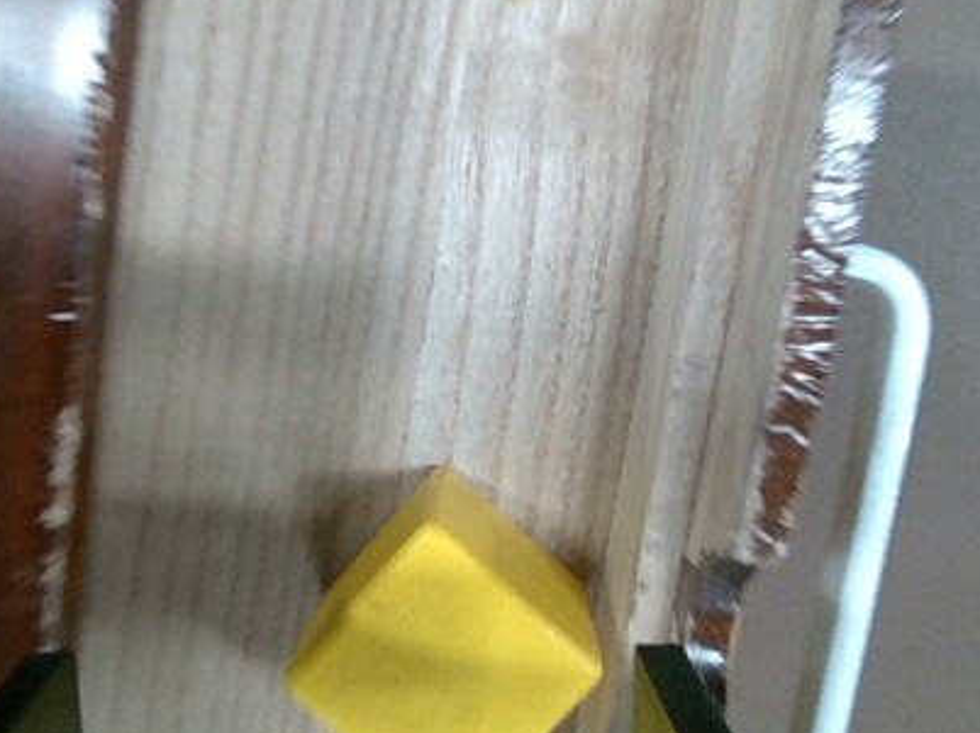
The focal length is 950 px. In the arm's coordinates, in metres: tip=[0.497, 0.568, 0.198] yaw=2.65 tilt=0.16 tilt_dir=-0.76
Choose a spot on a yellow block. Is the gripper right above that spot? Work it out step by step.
Yellow block: at (444, 658)
Going straight down, the gripper lands at: (387, 604)
Error right in the image ≈ 0.011 m
Error up in the image ≈ -0.011 m
Image right, in the arm's axes = (cos(yaw), sin(yaw)) = (cos(2.65), sin(2.65)) = (-0.882, 0.472)
Image up, in the arm's axes = (-sin(yaw), cos(yaw)) = (-0.472, -0.882)
Move = error right × image right + error up × image up = 0.011 × (-0.882, 0.472) + (-0.011) × (-0.472, -0.882) = (-0.005, 0.015) m
New position = tip + move = (0.497, 0.568) + (-0.005, 0.015) = (0.492, 0.583) m
Length of the move = √((-0.005)² + 0.015²) = 0.016 m
Lined up (within 0.02 m)? 0.016 < 0.02, so yes
